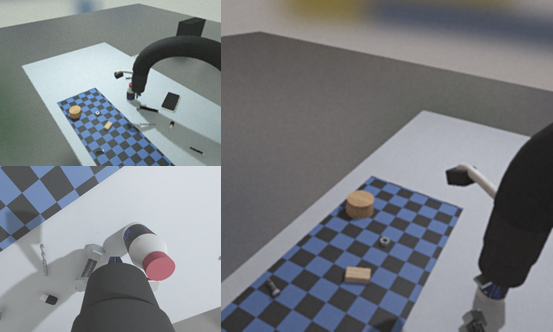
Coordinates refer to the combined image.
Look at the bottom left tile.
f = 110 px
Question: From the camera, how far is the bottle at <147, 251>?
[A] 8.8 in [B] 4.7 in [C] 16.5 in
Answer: B

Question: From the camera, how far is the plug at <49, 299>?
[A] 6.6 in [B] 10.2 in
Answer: B

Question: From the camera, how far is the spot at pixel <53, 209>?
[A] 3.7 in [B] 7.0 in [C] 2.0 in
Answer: B

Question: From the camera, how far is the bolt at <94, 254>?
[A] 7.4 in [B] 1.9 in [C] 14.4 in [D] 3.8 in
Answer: A

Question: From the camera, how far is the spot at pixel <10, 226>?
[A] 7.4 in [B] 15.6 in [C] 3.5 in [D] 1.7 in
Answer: A

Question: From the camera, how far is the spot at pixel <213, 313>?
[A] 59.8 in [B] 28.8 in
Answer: A

